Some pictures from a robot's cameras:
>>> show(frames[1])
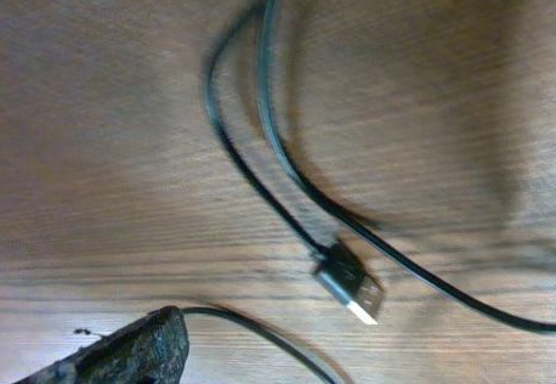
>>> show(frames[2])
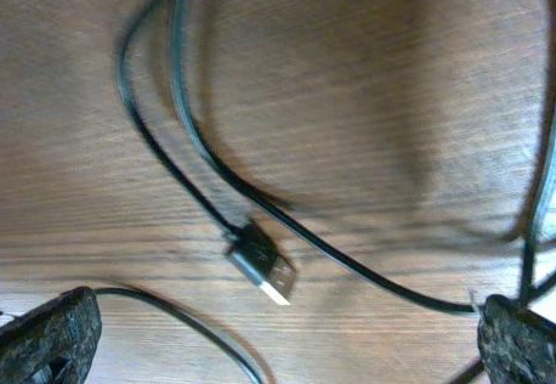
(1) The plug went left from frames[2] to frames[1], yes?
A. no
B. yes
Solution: A
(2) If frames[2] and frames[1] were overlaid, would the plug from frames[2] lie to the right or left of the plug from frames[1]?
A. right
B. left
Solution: B
